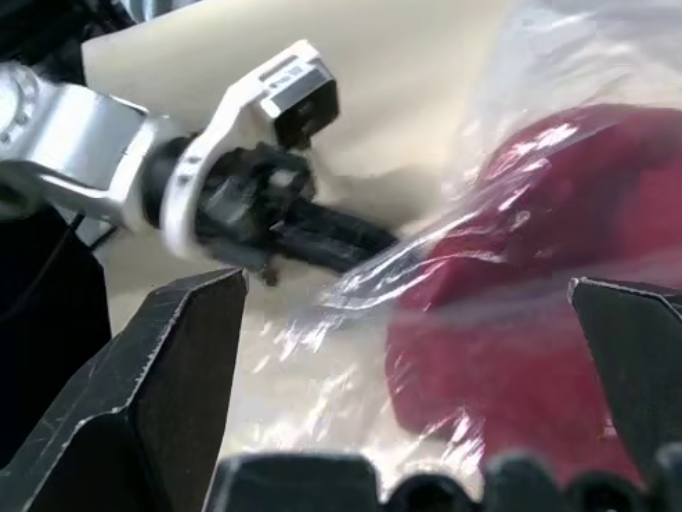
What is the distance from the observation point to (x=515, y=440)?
182 mm

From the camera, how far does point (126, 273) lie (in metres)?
0.330

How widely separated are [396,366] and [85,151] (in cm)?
16.6

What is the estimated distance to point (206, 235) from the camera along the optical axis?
24.3 cm

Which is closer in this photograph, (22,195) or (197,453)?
(197,453)

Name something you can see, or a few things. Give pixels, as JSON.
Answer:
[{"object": "cap", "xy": [596, 249]}]

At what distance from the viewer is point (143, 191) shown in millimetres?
251

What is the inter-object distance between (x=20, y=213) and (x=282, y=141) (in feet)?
0.486

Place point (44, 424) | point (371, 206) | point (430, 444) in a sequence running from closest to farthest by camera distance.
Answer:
point (44, 424)
point (430, 444)
point (371, 206)

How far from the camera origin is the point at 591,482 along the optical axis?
4.9 cm

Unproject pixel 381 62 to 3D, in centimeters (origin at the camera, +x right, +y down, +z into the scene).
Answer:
(3.1, -15.0, 42.5)

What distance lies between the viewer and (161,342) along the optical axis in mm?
69

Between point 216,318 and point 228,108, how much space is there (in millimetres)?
182

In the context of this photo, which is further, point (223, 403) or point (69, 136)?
point (69, 136)

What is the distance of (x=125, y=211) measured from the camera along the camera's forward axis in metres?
0.246

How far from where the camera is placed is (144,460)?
2.51 inches

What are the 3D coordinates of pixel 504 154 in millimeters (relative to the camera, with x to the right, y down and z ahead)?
(74, -46, 243)
